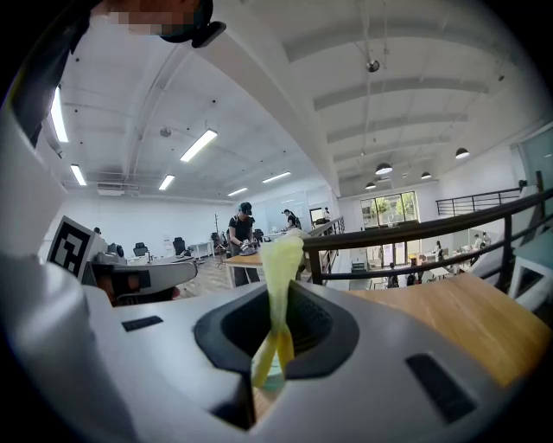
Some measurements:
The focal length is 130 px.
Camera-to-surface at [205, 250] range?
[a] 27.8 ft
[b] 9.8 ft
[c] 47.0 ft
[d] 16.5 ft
[d]
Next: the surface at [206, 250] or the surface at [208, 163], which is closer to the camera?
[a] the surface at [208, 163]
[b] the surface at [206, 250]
[a]
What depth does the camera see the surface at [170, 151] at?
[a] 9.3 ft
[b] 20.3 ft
[a]
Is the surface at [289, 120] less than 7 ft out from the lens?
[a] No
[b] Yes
[b]
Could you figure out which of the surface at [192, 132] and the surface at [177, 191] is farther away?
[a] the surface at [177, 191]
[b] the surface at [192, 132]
[a]
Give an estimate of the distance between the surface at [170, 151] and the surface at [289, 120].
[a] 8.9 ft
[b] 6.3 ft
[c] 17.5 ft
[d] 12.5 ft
[d]
